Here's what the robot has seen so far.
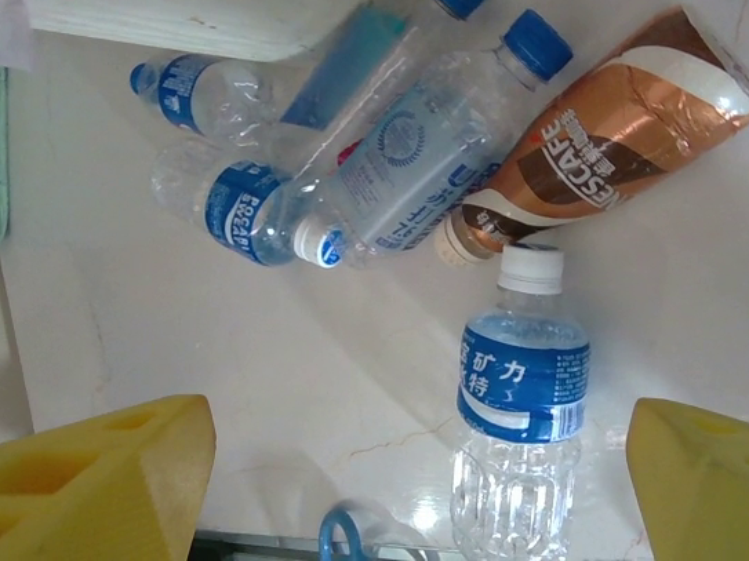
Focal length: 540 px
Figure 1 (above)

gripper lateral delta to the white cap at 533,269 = 5.3 centimeters right
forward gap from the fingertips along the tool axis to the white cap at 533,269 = 15.1 centimeters
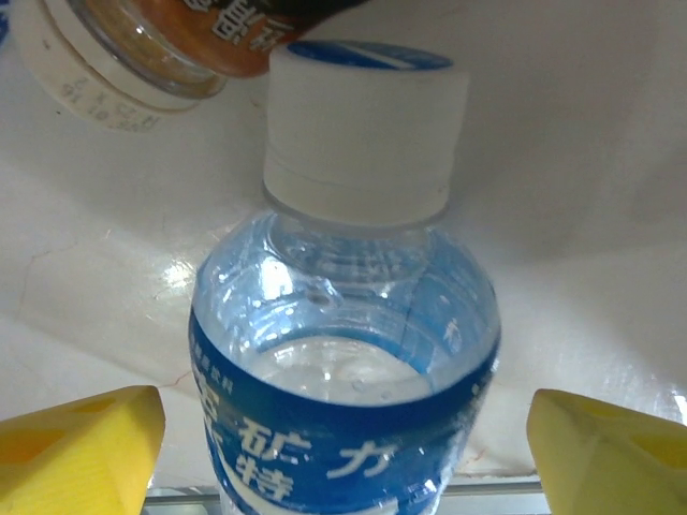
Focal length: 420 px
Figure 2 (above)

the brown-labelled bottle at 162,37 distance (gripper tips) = 7.8 centimeters
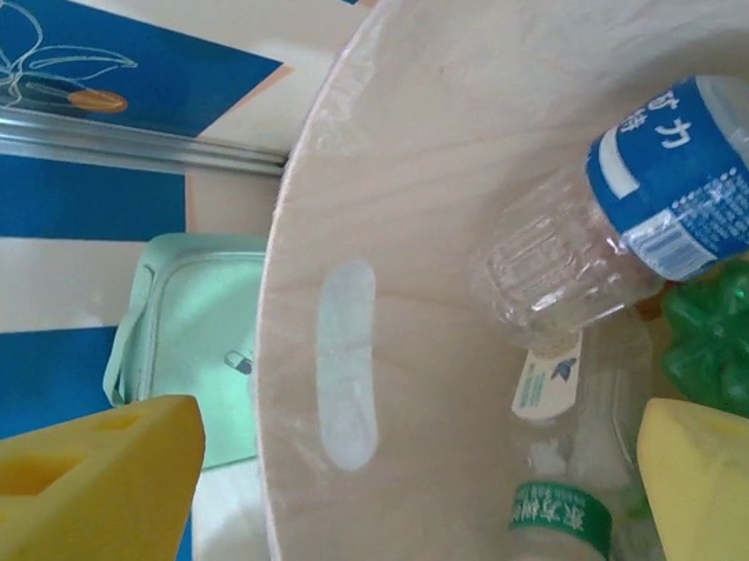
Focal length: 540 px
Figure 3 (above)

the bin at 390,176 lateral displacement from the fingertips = 1.2 centimeters left
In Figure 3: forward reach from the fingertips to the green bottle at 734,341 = 9.2 centimeters
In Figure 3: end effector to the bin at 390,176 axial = 13.8 centimeters
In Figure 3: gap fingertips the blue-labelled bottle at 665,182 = 12.6 centimeters
